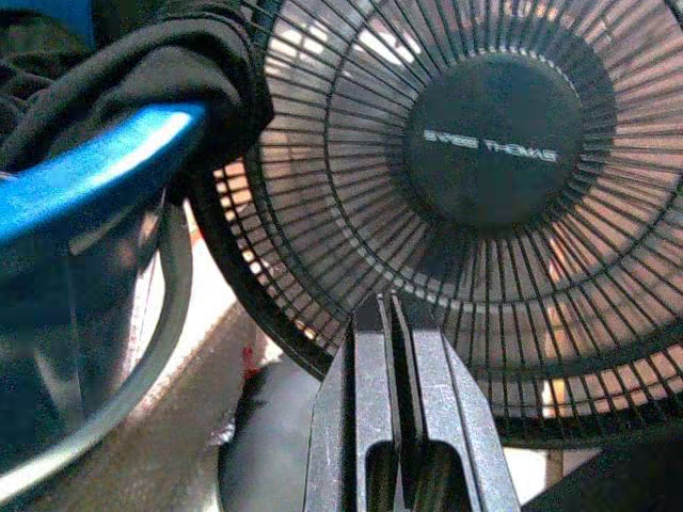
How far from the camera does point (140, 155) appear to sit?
146mm

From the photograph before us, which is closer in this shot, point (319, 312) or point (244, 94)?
point (244, 94)

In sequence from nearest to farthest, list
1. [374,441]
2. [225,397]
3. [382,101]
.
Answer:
[374,441] → [382,101] → [225,397]

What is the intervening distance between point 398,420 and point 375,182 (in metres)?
0.160

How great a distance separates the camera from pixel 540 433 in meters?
0.248

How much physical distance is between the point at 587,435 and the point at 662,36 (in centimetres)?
19.8

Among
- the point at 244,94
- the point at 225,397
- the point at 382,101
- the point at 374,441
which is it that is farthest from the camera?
the point at 225,397

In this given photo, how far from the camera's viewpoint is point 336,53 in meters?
0.204

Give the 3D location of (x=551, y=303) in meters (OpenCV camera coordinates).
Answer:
(0.111, 0.028, 0.228)

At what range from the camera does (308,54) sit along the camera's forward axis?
20.5cm

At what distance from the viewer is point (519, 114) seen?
0.197m

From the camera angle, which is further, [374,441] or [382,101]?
[382,101]

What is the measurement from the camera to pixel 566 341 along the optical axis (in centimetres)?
23.0

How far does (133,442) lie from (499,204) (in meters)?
0.298

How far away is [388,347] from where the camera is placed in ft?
0.272

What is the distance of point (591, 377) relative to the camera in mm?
231

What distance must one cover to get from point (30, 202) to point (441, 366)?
121 millimetres

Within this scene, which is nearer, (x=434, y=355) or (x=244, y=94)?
(x=434, y=355)

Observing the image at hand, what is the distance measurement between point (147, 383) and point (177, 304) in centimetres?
4.6

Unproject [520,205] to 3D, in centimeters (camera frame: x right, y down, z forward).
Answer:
(8.1, -2.0, 19.6)

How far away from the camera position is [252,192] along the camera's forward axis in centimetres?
22.3

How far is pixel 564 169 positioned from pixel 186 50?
0.560 ft

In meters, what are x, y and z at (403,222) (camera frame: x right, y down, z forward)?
(0.031, -0.014, 0.212)
